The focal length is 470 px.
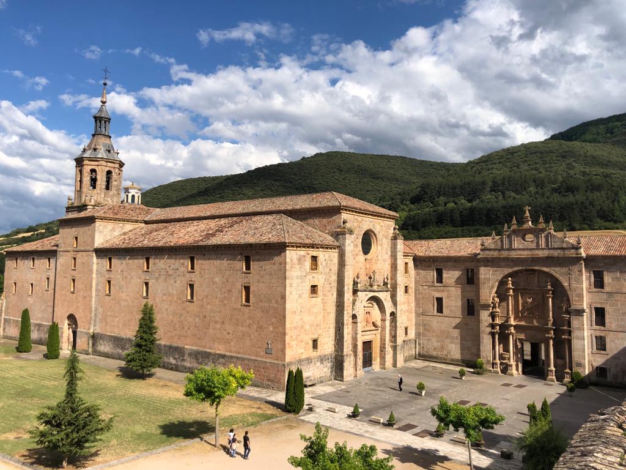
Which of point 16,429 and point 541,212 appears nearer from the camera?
point 16,429

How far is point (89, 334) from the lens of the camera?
141 ft

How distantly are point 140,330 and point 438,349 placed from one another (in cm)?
2508

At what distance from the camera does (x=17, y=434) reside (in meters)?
22.3

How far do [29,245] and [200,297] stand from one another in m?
28.4

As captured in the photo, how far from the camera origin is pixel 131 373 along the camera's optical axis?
116 feet

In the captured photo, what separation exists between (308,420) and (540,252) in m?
22.4

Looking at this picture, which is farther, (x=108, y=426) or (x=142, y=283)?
(x=142, y=283)

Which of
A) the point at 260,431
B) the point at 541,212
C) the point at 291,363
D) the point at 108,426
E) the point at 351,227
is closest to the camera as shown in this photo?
the point at 108,426

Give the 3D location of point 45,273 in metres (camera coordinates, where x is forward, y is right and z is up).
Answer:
(48.56, -27.93, -3.99)

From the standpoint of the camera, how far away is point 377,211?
38.8 metres

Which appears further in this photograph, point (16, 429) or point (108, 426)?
point (16, 429)

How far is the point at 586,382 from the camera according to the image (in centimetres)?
3247

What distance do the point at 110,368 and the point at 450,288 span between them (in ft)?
95.4

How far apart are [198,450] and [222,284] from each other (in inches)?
578

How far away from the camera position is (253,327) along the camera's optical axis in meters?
31.6

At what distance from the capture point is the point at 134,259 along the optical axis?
40.4m

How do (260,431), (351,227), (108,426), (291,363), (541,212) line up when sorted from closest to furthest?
(108,426) → (260,431) → (291,363) → (351,227) → (541,212)

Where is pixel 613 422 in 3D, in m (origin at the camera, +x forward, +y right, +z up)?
(10.85, 7.01, -4.37)

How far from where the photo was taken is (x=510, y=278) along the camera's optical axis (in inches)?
1465

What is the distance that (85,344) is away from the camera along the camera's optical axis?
43.1 metres

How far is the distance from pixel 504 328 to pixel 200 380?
26120 millimetres

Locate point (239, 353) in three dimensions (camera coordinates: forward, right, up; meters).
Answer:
(32.12, -5.05, -8.17)
